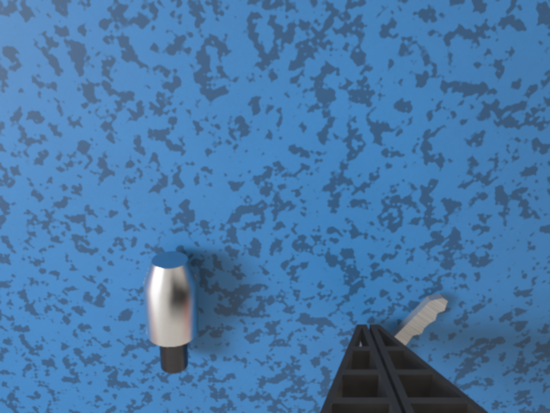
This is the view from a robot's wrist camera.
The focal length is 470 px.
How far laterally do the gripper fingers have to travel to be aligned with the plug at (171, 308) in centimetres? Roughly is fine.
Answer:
6 centimeters to the left
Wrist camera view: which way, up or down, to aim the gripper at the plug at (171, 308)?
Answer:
up
